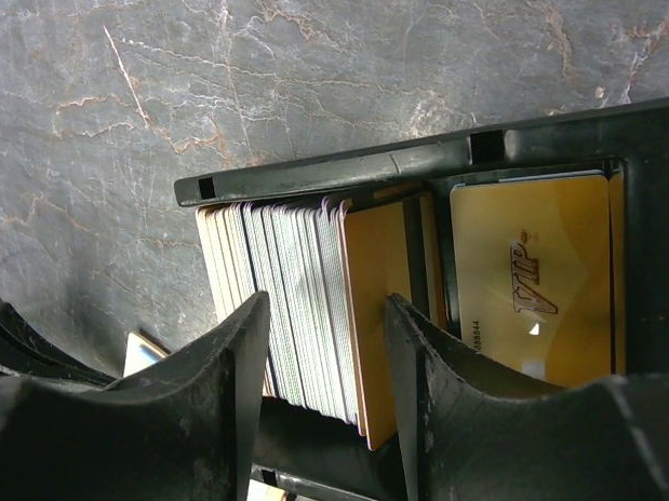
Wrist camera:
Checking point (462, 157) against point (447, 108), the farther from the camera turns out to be point (447, 108).
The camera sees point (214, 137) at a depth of 0.239 m.
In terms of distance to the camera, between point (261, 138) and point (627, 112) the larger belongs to point (261, 138).
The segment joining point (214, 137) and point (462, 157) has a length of 0.177 m.
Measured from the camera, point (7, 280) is 0.433 m away.
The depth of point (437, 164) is 0.100 m.
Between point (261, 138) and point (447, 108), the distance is 0.099 m.
